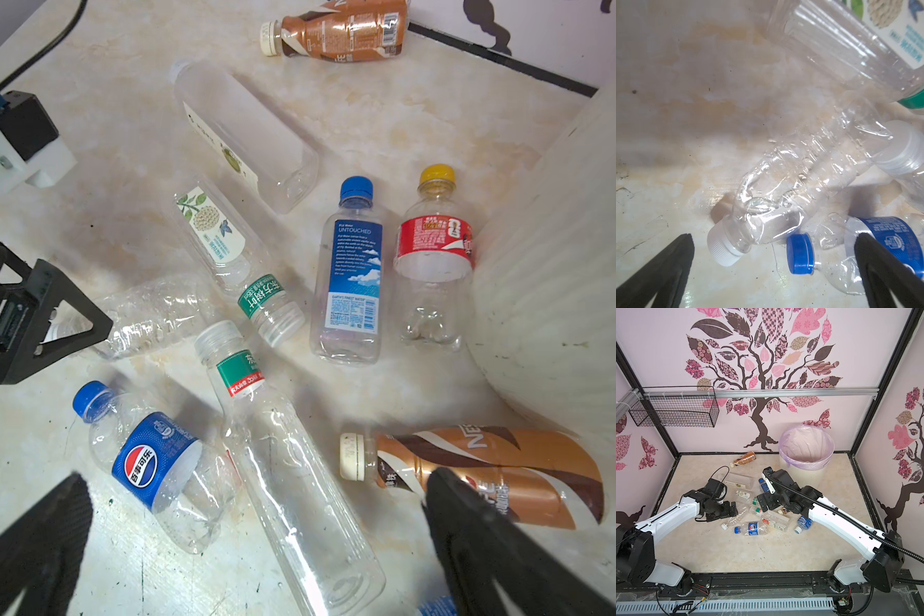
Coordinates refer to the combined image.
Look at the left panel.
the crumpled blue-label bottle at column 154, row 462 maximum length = 155 mm
